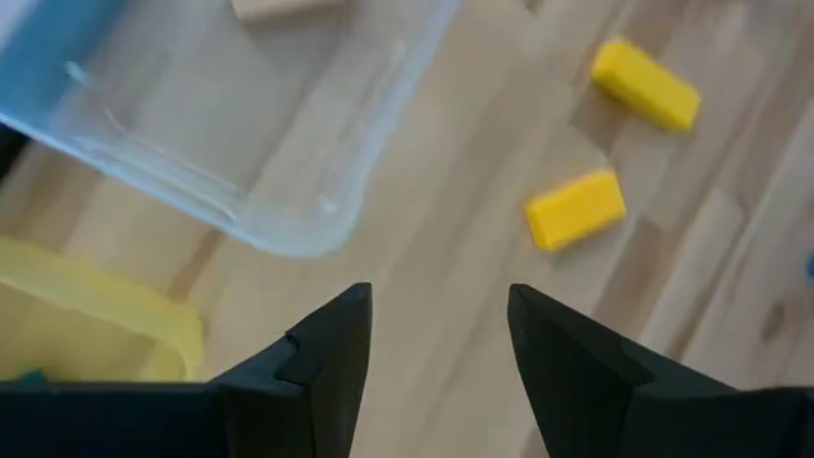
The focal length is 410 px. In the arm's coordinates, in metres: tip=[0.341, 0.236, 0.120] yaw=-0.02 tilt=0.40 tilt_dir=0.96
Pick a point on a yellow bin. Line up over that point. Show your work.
Yellow bin: at (92, 330)
Going straight down, the gripper lands at: (377, 262)
Gap right in the image ≈ -0.142 m
Gap up in the image ≈ -0.030 m
Image right, in the arm's axes = (cos(yaw), sin(yaw)) = (cos(-0.02), sin(-0.02)) = (1.000, -0.020)
Image up, in the arm's axes = (-sin(yaw), cos(yaw)) = (0.020, 1.000)
Move = gap right × image right + gap up × image up = -0.142 × (1.000, -0.020) + (-0.030) × (0.020, 1.000) = (-0.143, -0.027) m
Target = tip + move = (0.341, 0.236) + (-0.143, -0.027) = (0.198, 0.209) m
Distance to move = √((-0.143)² + (-0.027)²) = 0.146 m
Lined up before the move (within 0.02 m)? 0.146 ≥ 0.02, so no
